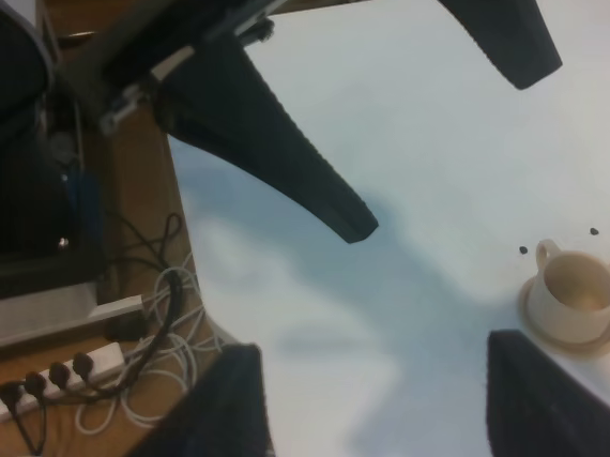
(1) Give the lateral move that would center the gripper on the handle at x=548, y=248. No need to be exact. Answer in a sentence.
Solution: The lateral offset of the handle at x=548, y=248 from the gripper fingertips is 0.16 meters right.
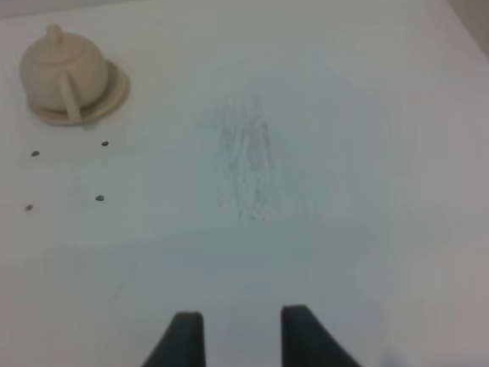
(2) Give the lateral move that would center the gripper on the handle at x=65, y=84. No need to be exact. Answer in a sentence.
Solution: The lateral offset of the handle at x=65, y=84 from the gripper fingertips is 0.14 meters left.
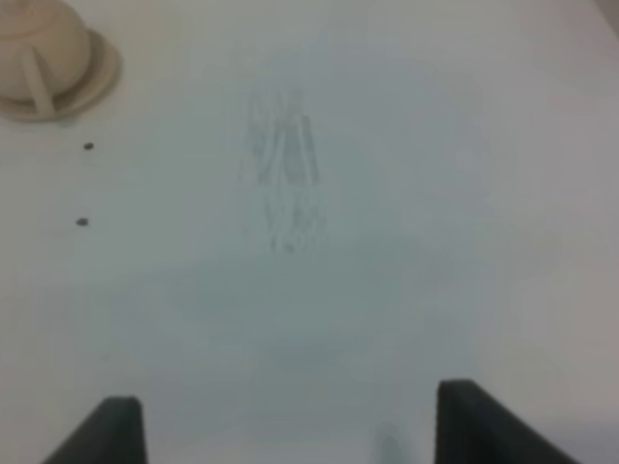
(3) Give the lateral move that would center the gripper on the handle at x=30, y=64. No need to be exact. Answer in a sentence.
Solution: The lateral offset of the handle at x=30, y=64 from the gripper fingertips is 0.15 meters left.
